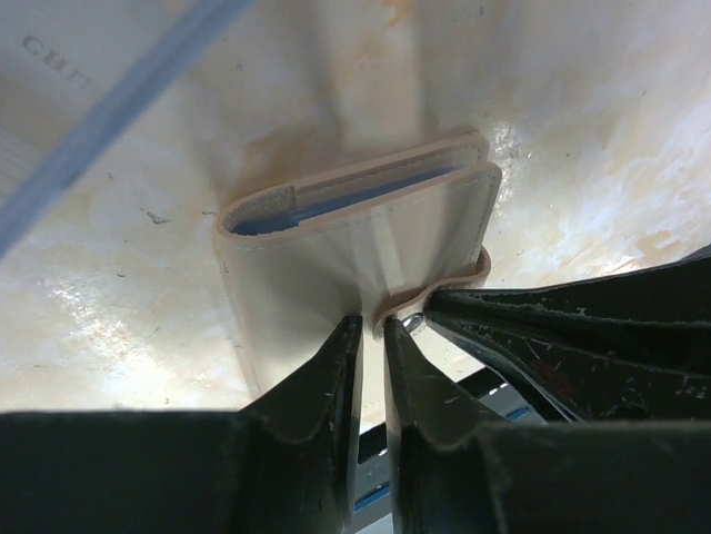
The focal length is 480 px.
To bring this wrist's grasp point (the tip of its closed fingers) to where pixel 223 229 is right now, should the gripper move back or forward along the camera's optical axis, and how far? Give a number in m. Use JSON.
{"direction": "back", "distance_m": 0.039}

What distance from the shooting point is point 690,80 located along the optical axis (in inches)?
6.35

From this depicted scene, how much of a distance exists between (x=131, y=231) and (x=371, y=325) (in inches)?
2.91

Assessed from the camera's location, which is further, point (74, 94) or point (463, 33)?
point (463, 33)

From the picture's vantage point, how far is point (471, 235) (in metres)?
0.142

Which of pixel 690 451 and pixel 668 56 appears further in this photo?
pixel 668 56

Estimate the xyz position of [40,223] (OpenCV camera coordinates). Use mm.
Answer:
(-64, -9, 98)

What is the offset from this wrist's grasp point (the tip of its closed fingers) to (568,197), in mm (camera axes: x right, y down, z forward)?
(76, -46, 30)

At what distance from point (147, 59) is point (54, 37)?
1.4 cm

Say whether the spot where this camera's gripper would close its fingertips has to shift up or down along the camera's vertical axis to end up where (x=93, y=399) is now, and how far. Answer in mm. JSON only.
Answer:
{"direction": "down", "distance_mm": 20}

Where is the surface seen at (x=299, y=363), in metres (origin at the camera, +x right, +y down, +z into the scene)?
(-0.012, 0.020, 0.102)

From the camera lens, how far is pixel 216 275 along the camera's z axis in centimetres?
12.9

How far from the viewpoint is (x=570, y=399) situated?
0.097m

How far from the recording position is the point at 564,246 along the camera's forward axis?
206 millimetres

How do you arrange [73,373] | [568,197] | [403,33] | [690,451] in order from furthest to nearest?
[568,197]
[73,373]
[403,33]
[690,451]

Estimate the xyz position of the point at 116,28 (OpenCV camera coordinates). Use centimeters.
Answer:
(-4.0, -4.0, 8.1)

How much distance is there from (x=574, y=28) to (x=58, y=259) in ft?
0.452

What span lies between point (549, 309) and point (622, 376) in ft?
0.087

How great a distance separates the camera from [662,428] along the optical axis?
0.032m

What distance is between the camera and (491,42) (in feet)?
0.378

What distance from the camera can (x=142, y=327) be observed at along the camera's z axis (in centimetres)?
13.1

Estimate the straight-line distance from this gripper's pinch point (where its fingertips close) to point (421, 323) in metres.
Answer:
0.020

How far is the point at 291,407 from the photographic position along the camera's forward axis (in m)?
0.079

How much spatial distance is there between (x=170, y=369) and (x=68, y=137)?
0.263ft

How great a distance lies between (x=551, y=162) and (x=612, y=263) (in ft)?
0.361

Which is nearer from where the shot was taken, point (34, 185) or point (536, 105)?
point (34, 185)

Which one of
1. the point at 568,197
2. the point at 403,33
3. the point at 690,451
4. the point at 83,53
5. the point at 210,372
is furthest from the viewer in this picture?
the point at 568,197
